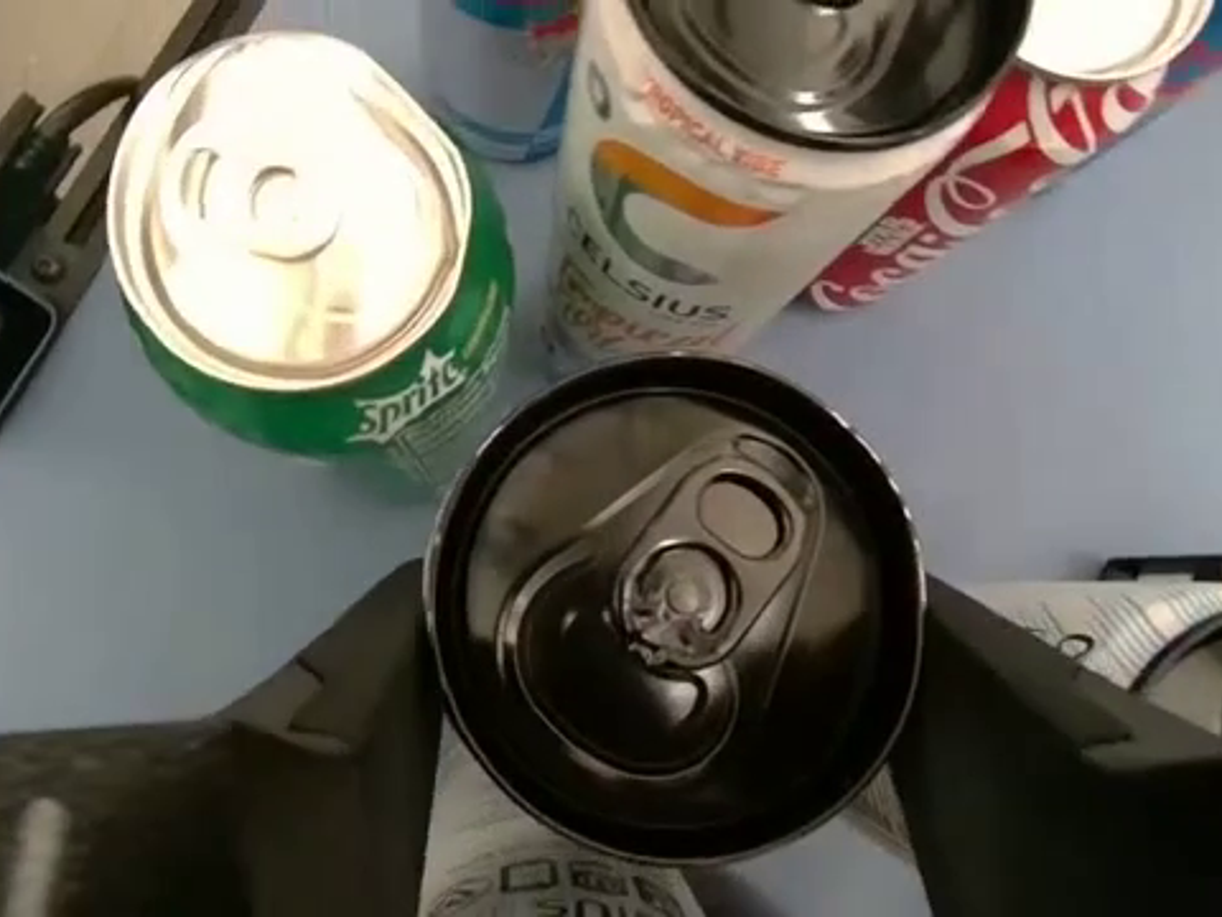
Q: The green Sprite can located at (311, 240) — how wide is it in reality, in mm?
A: I'd say 62 mm.
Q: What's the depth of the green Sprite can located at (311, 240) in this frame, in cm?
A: Roughly 11.8 cm from the viewpoint.
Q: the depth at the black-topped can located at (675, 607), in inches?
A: 3.5 in, roughly.
